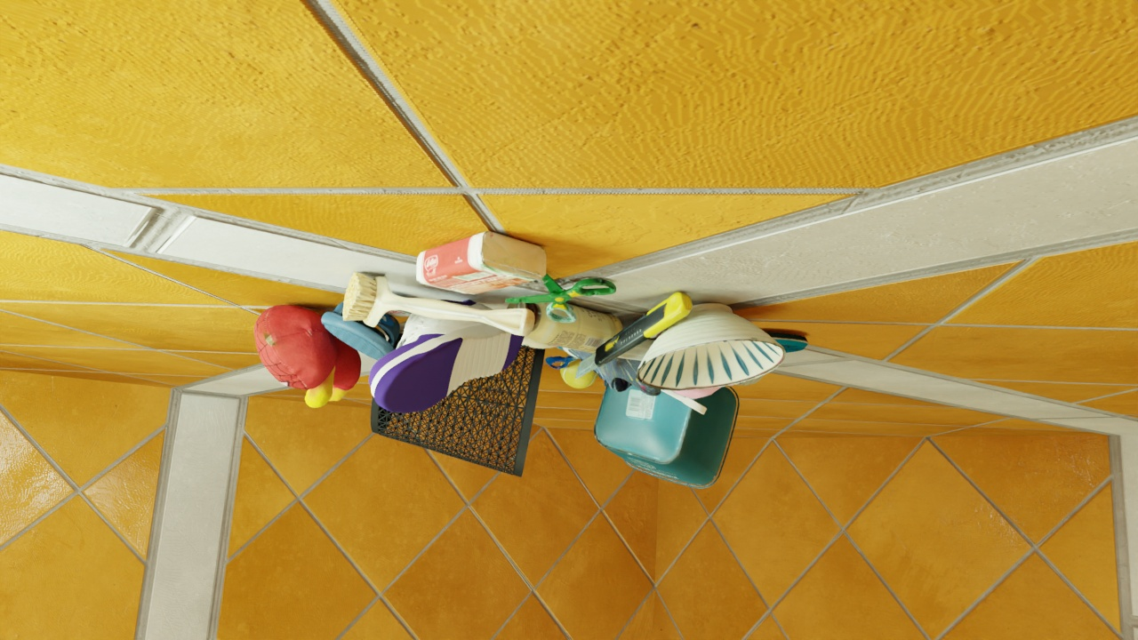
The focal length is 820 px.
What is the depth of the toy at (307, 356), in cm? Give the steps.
Opposite edges: (263, 311), (345, 393)
True size parallel to the image plane ~ 16.5 cm
Size in pixels = sqrt((345 - 263)**2 + (393 - 311)**2) = 116 px
Depth = focal length * true size / size in pixels = 820 * 16.5 / 116 = 116.6 cm
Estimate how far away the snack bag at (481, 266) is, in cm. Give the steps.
Opposite edges: (415, 276), (544, 250)
True size parallel to the image plane ~ 12.7 cm
Size in pixels = sqrt((544 - 415)**2 + (276 - 250)**2) = 132 px
Depth = focal length * true size / size in pixels = 820 * 12.7 / 132 = 78.9 cm
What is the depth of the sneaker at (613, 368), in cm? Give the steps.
Opposite edges: (562, 348), (647, 349)
True size parallel to the image plane ~ 11.8 cm
Size in pixels = sqrt((647 - 562)**2 + (349 - 348)**2) = 85 px
Depth = focal length * true size / size in pixels = 820 * 11.8 / 85 = 113.8 cm
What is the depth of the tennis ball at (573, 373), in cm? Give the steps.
Opposite edges: (569, 362), (589, 386)
True size parallel to the image plane ~ 5.4 cm
Size in pixels = sqrt((589 - 569)**2 + (386 - 362)**2) = 31 px
Depth = focal length * true size / size in pixels = 820 * 5.4 / 31 = 142.8 cm
